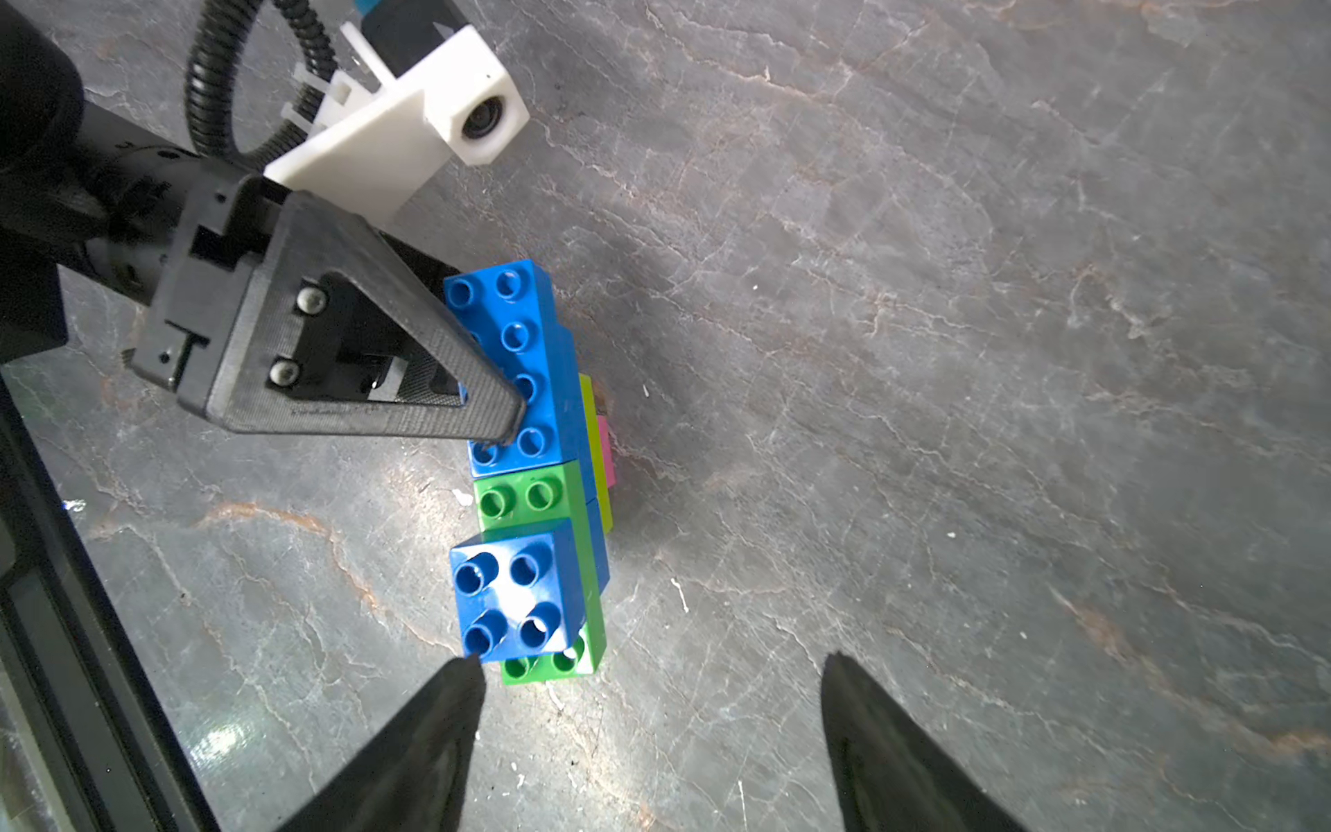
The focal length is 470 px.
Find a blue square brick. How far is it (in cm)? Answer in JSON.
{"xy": [515, 567], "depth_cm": 13.3}
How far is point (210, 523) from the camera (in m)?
0.249
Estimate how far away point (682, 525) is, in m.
0.221
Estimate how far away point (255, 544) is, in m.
0.245
